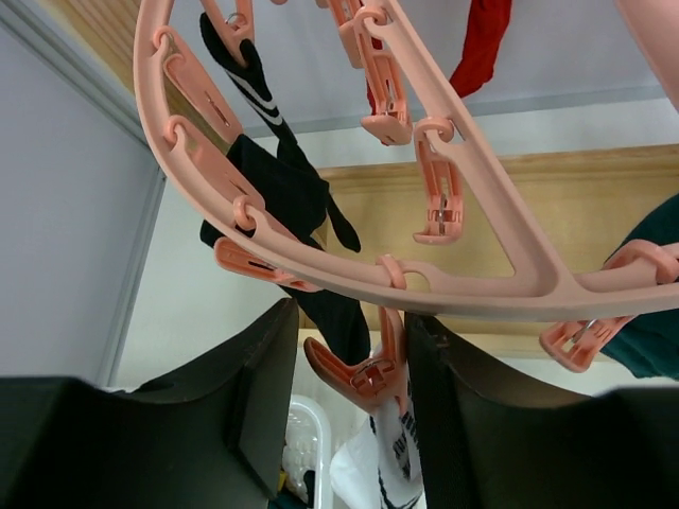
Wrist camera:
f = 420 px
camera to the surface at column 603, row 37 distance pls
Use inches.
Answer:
Approx. 19.7 in
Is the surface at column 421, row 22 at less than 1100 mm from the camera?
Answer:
Yep
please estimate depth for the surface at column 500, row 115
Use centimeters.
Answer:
Approx. 58.9 cm
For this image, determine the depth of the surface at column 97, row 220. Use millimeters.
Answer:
Approx. 651 mm
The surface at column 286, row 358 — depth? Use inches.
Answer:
Approx. 5.0 in
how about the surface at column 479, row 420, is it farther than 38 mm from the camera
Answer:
Yep
